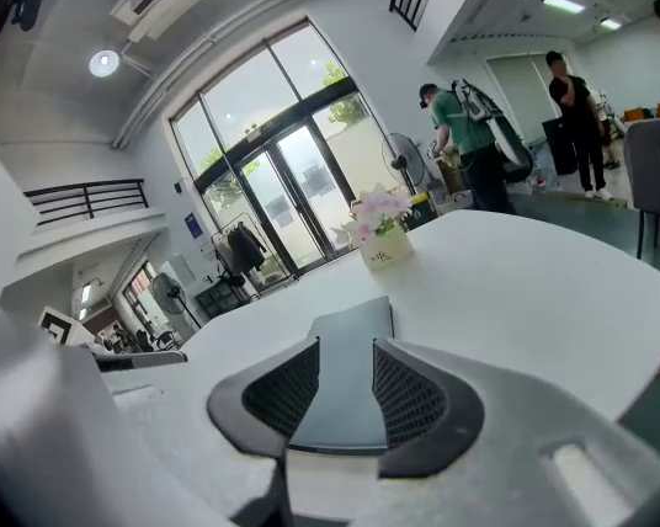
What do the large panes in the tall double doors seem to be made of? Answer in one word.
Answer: Glass
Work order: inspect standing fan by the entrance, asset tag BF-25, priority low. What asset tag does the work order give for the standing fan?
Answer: BF-25
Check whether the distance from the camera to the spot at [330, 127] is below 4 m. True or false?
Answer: True.
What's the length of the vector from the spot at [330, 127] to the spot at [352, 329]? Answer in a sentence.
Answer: The Euclidean distance from the spot at [330, 127] to the spot at [352, 329] measures 3.17 m.
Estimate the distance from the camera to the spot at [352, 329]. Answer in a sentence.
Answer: The distance between the lens and the spot at [352, 329] is 0.28 m.
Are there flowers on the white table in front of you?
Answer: Yes, there are pink flowers in a pot on the table.
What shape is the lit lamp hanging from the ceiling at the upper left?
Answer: The lit lamp looks round.
